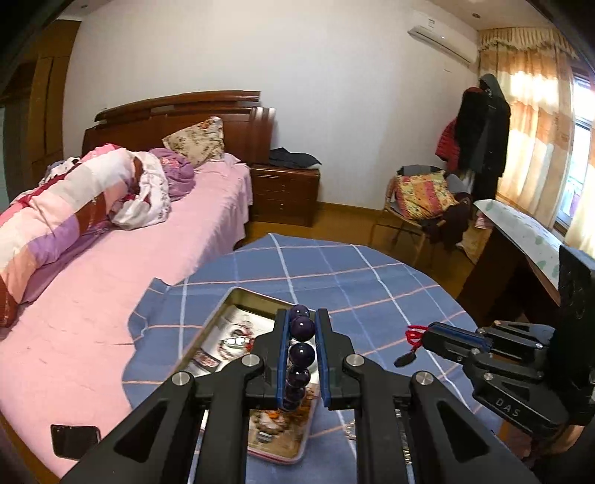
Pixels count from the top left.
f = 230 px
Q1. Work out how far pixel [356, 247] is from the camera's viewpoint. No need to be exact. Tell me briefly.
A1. The camera depth at pixel [356, 247] is 53 cm.

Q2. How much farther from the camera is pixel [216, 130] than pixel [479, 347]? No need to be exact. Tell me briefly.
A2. The extra depth of pixel [216, 130] over pixel [479, 347] is 133 cm.

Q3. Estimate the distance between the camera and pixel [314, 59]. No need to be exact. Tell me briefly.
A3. Pixel [314, 59] sits 140 cm from the camera.

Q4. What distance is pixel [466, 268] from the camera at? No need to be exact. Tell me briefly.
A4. Measured from the camera, pixel [466, 268] is 175 cm away.

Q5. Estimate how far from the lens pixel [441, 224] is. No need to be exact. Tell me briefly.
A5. Measured from the camera, pixel [441, 224] is 119 cm away.

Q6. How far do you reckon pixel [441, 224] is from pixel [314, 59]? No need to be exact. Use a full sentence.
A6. A string stretched from pixel [441, 224] to pixel [314, 59] would measure 166 cm.

